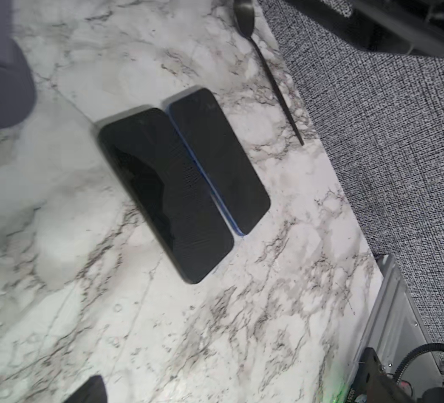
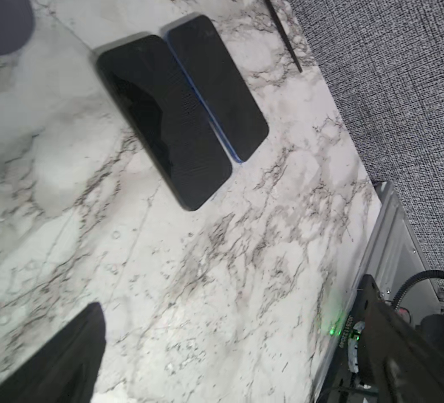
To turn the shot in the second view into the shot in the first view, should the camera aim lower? No
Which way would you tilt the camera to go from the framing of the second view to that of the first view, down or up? Up
